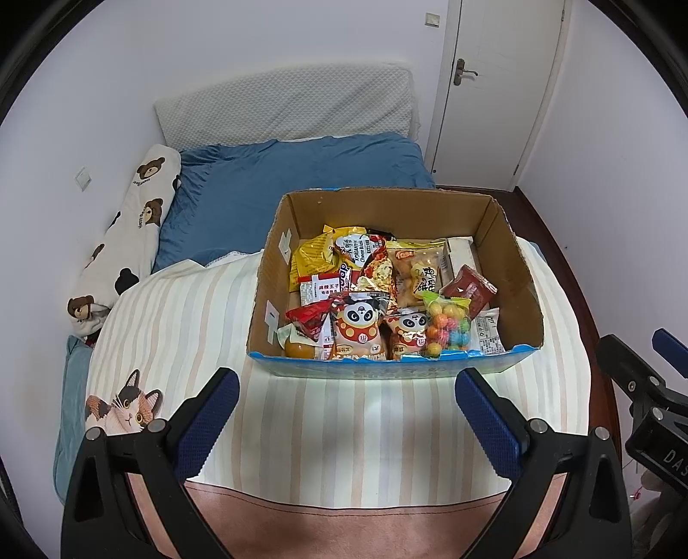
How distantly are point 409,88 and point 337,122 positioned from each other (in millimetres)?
457

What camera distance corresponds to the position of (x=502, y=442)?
0.07 metres

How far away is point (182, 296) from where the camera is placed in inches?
14.84

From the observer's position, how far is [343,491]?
260 mm

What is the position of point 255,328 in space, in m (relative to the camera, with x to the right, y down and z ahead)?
(-0.099, 0.041, 0.279)

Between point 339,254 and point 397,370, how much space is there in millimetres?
195

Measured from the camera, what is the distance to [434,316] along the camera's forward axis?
0.30 meters

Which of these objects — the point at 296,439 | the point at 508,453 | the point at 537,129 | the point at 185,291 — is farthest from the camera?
the point at 537,129

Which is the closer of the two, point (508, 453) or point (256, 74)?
point (508, 453)

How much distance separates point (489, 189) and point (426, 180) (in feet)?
3.89

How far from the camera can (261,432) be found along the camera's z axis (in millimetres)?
295

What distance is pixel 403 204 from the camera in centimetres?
38.2

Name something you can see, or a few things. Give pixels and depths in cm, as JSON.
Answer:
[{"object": "yellow bag", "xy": [312, 256], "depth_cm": 38.8}, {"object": "dark red packet", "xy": [469, 290], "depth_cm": 34.4}, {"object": "striped blanket", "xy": [181, 327], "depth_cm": 35.7}, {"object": "cardboard box", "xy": [520, 275], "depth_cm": 29.6}, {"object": "blue sheet", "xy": [275, 181], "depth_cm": 109.9}, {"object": "bear-print pillow", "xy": [129, 241], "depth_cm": 80.8}]

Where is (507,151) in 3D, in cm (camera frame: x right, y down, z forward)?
(122.3, -105.1, 150.5)

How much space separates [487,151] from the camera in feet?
5.01

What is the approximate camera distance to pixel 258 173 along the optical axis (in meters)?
1.14

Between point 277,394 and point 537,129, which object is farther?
point 537,129

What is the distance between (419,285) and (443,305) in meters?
0.05
